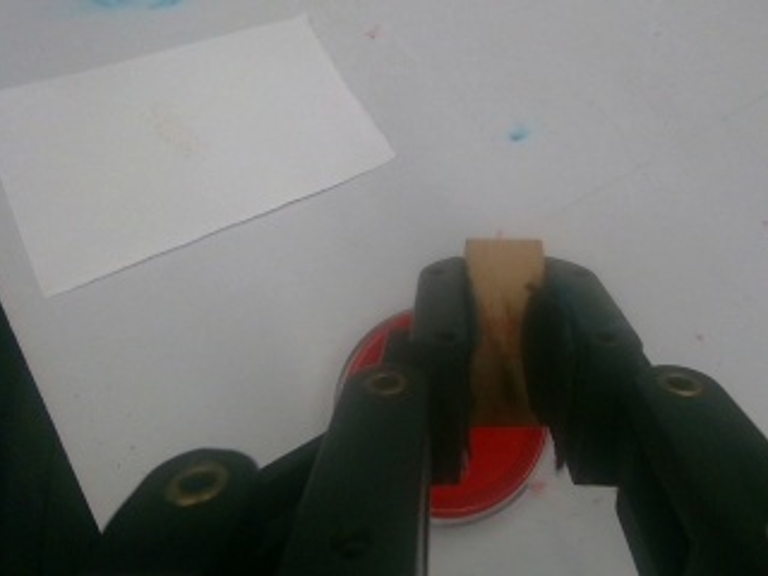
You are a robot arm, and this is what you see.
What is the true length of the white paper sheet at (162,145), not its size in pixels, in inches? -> 6
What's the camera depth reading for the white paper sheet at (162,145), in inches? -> 9
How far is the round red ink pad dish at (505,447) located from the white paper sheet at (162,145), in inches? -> 8
